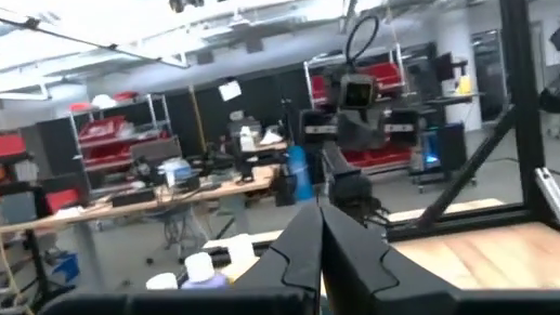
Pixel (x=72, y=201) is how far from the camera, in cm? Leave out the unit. 247.9
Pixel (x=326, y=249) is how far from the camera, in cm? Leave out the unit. 8.7
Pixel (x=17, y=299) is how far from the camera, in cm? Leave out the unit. 236.9
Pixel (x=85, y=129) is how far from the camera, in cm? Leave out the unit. 479.3
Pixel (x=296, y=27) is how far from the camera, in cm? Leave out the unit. 474.8
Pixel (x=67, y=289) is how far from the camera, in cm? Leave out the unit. 284.3
